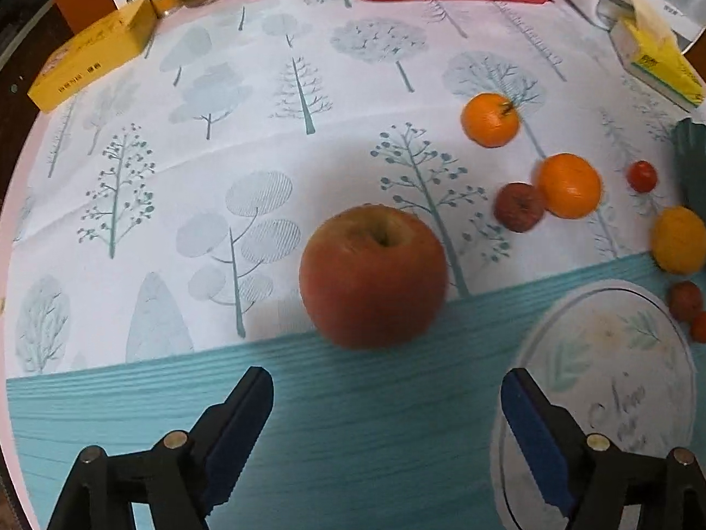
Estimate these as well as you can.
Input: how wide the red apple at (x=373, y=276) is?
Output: ~6.5 cm.
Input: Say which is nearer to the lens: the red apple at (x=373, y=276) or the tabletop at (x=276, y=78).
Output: The red apple.
